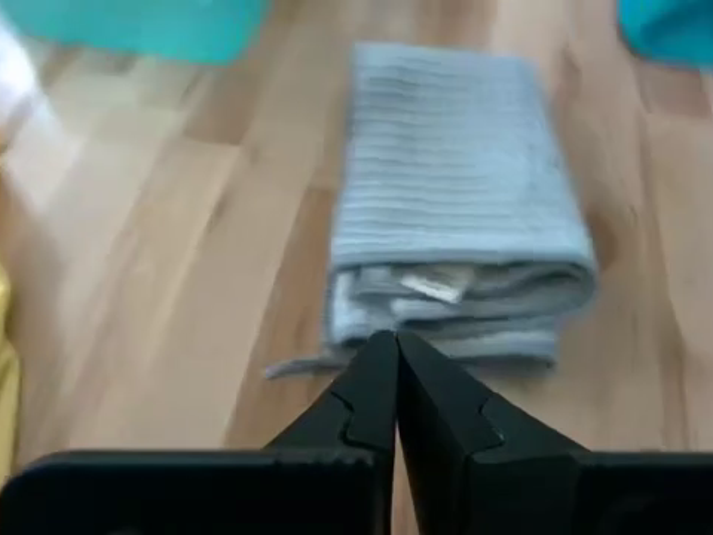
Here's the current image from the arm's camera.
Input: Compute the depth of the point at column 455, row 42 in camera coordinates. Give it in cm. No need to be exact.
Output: 32
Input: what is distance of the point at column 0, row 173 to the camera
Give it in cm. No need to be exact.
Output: 27
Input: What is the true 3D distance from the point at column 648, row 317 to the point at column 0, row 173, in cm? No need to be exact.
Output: 35
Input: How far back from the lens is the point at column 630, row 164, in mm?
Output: 264
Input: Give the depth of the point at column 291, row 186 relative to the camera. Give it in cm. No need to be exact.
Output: 26
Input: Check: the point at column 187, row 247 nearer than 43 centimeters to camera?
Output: yes
